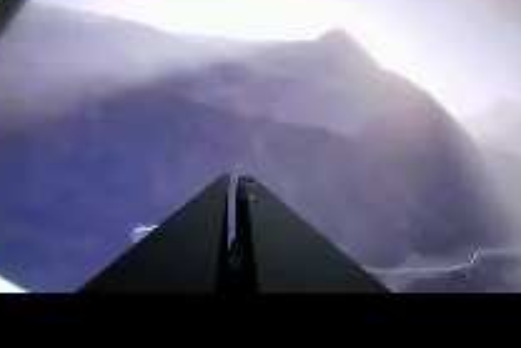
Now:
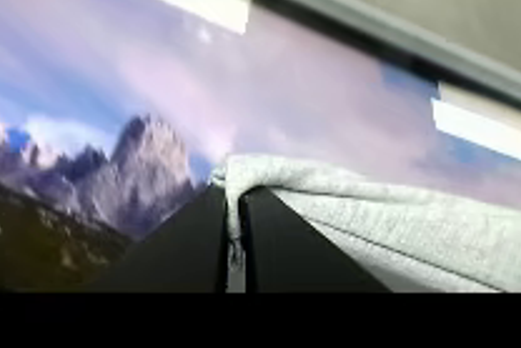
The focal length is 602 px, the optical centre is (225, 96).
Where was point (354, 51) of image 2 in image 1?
out of view
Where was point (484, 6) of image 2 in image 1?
out of view
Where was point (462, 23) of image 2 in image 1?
out of view
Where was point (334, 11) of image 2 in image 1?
out of view
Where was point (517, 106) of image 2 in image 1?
out of view
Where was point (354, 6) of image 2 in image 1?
out of view
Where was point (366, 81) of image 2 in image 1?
out of view
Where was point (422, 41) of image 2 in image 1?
out of view
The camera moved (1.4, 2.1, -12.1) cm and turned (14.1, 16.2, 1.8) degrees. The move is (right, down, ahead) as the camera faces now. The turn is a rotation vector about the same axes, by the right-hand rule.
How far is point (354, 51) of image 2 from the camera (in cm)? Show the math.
Same point in image 1: out of view, so can't triangulate
Estimated depth ~ 90.3 cm
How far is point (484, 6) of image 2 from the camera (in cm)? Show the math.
Same point in image 1: out of view, so can't triangulate
Estimated depth ~ 101.4 cm
